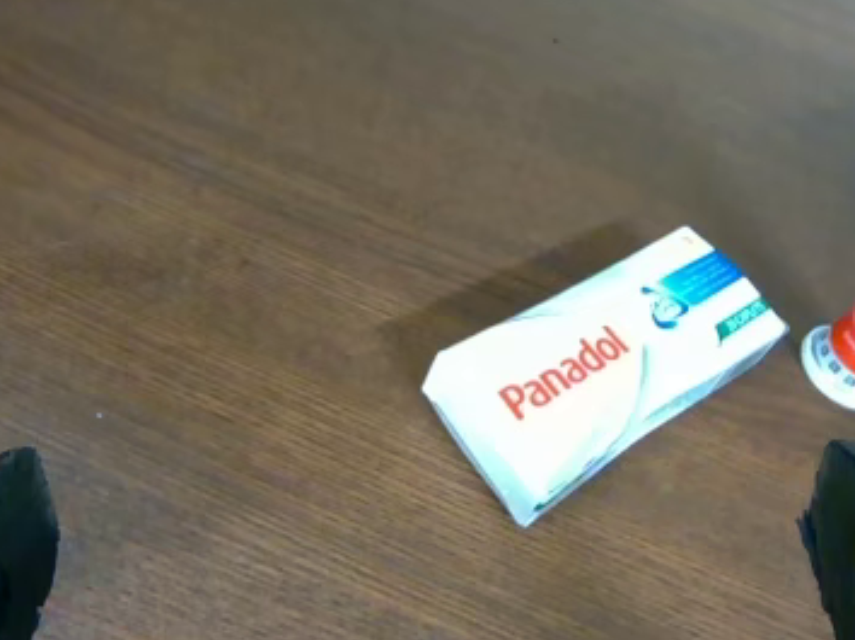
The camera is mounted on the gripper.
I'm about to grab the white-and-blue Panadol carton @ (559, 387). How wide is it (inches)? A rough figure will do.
2 in.
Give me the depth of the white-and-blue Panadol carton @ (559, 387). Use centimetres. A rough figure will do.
23 cm.
